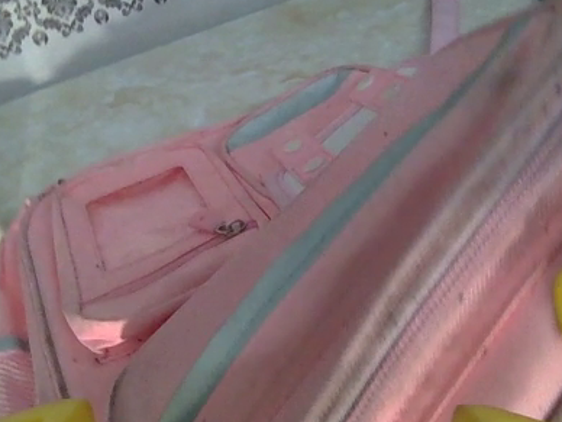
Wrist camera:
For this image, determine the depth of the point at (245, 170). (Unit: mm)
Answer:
411 millimetres
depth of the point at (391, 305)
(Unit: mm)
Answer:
125 millimetres
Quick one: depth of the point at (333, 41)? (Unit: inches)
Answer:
21.7 inches
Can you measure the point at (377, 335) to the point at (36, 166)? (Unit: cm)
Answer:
42.8 centimetres
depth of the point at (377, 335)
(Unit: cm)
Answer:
12.4 centimetres
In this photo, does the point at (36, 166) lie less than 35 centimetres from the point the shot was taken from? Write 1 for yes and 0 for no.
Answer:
0
